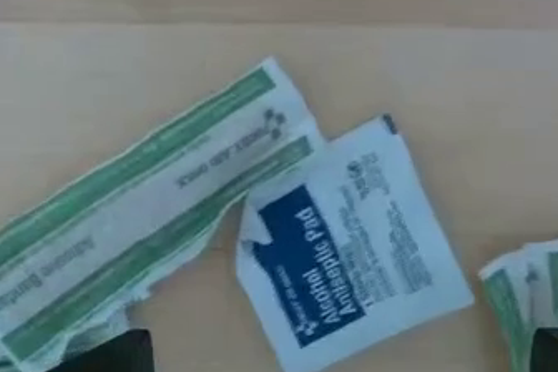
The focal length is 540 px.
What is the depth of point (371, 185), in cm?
12.3
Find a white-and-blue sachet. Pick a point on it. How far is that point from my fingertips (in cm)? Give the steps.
Where the fingertips would meet: at (339, 346), depth ≈ 11.0 cm
White-and-blue sachet: at (351, 248), depth ≈ 12.7 cm
Forward = object depth − fingertip depth = 12.7 − 11.0 = 1.7 cm
Right of the fingertips ≈ 0.4 cm
Down from the fingertips ≈ -2.0 cm
Straight-line distance = √(forward² + right² + down²) = √(1.7² + 0.4² + (-2.0)²) = 2.7 cm
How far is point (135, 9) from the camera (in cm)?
11.2
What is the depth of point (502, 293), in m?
0.133
